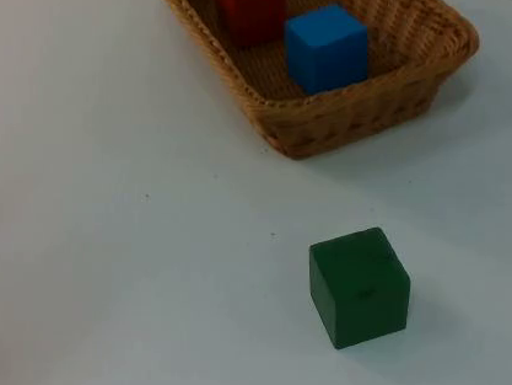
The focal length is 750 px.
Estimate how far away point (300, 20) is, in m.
0.61
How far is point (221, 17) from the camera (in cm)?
68.6
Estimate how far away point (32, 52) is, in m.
0.71
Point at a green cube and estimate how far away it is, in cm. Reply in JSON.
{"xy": [359, 288], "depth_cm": 43.9}
